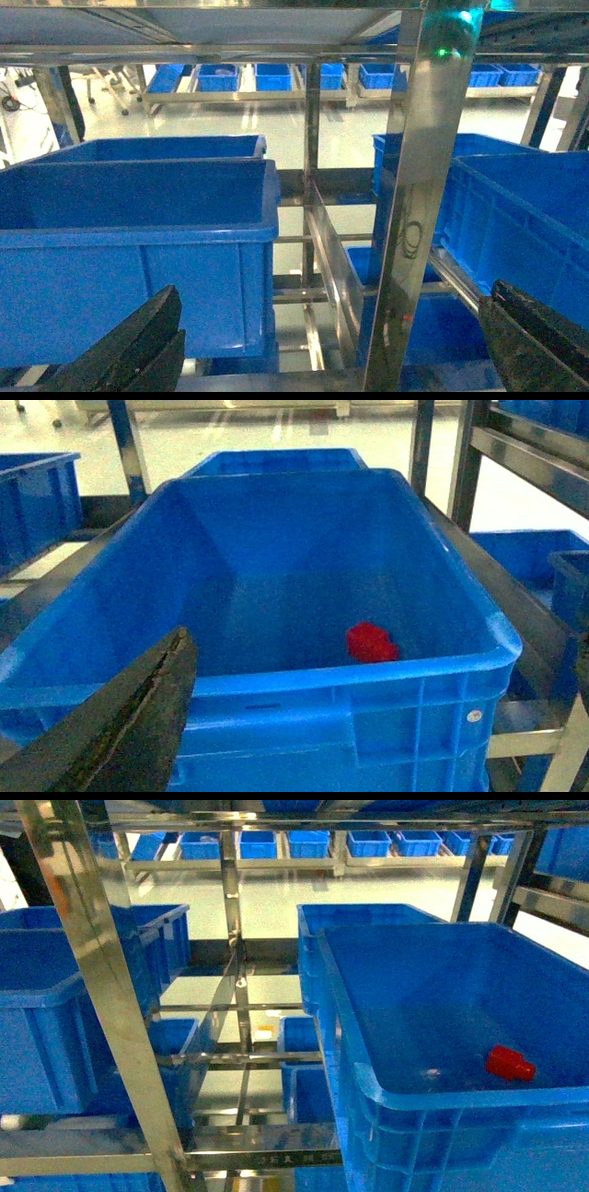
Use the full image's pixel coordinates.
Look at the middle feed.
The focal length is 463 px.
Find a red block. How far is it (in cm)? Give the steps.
Location: (371, 642)
Edge pixels: (346, 642), (391, 642)
Apparent size = 391 - 346 = 45 px
Physical size ≈ 5.1 cm
Depth = focal length * physical size / apparent size = 463 * 5.1 / 45 = 52.5 cm
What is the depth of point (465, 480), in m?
1.047
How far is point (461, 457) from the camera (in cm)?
104.3
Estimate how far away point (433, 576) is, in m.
0.447
